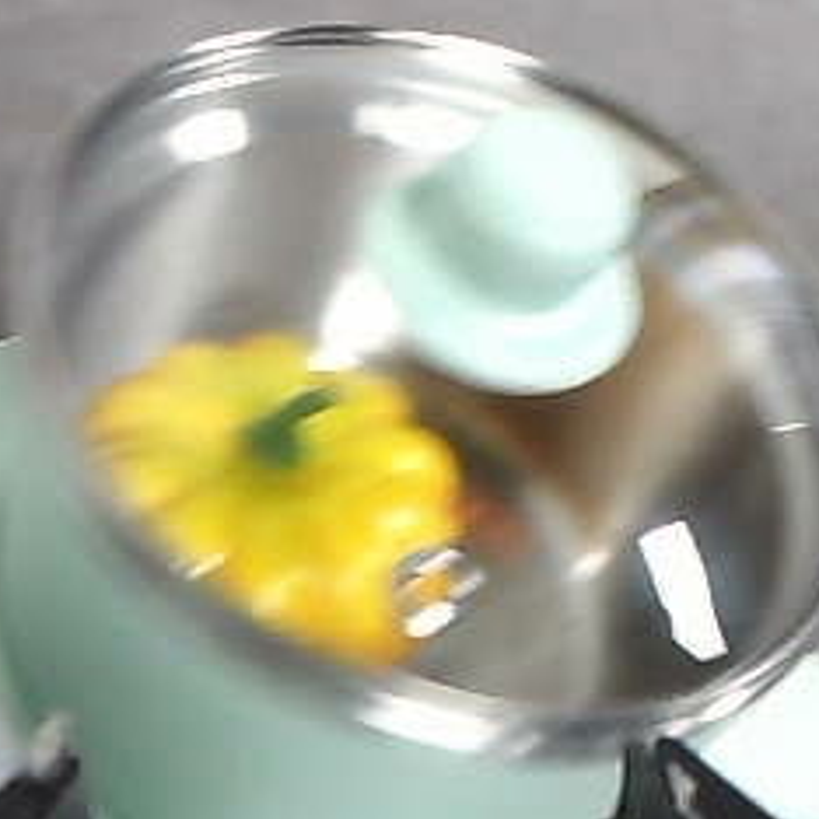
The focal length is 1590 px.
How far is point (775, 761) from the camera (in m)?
0.36
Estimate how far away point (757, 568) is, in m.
0.30
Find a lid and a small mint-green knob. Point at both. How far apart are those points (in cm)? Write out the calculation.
Lid: at (533, 502), depth ≈ 37.2 cm
Small mint-green knob: at (502, 253), depth ≈ 25.1 cm
Gap across the image ≈ 4.9 cm
Depth gap = 37.2 - 25.1 = 12.1 cm
Distance = √(gap across the image² + depth gap²) = √(4.9² + 12.1²) = 13.1 cm
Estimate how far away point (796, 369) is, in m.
0.31
